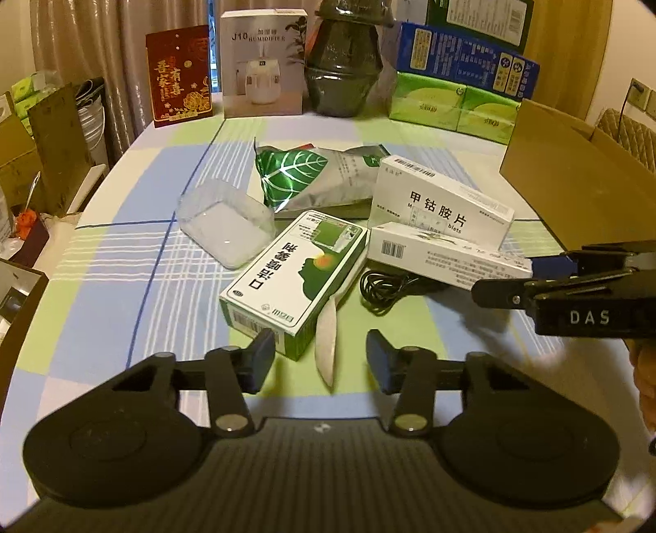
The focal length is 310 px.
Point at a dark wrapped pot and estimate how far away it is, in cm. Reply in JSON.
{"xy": [345, 61], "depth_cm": 40.1}
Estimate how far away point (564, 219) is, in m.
0.284
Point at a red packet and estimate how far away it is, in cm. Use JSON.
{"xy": [181, 78], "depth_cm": 38.1}
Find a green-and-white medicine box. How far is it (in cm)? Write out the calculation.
Position in the image: (295, 274)
Opposite edges: (259, 254), (330, 296)
Span in pixels = √((330 - 259)² + (296 - 254)²) = 82 px
Physical span ≈ 5.7 cm
Distance = focal length · physical span / span in pixels = 310 · 5.7 / 82 = 21.5 cm
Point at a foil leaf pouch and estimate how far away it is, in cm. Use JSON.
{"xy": [304, 176], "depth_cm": 24.9}
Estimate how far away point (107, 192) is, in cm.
30.1
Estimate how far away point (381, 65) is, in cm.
43.5
